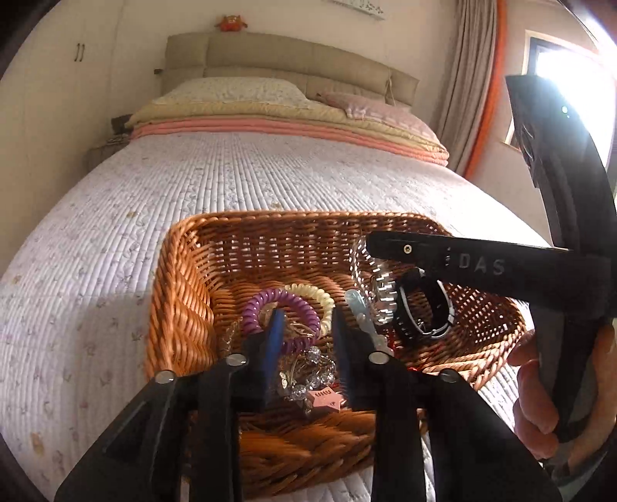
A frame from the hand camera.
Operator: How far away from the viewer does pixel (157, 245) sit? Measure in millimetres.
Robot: 232 mm
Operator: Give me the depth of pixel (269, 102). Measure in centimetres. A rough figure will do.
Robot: 85 cm
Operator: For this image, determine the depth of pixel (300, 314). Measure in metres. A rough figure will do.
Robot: 0.16 m
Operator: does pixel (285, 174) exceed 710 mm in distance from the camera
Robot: nope
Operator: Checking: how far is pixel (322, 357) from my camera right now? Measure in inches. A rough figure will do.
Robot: 5 in
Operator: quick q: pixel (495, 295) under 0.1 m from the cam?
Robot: nope
